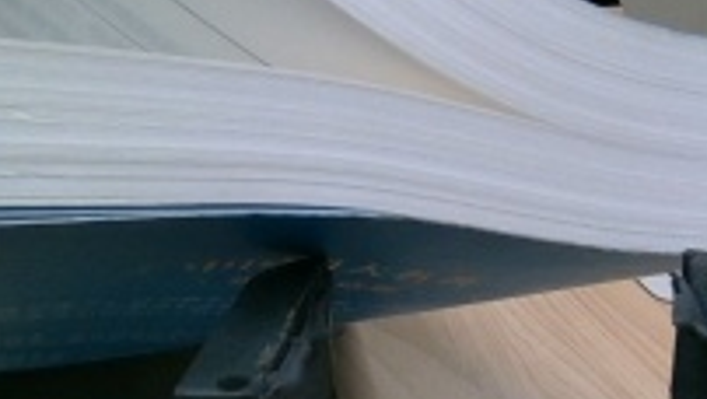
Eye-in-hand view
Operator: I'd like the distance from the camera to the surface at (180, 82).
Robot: Around 8.9 centimeters.
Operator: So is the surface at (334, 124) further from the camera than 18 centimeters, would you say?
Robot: No.
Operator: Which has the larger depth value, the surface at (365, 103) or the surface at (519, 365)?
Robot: The surface at (519, 365).
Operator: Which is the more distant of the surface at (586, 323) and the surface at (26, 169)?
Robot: The surface at (586, 323).
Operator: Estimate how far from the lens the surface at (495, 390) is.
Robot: Around 27.6 centimeters.
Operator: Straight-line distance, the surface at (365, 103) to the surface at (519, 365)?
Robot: Around 21.5 centimeters.
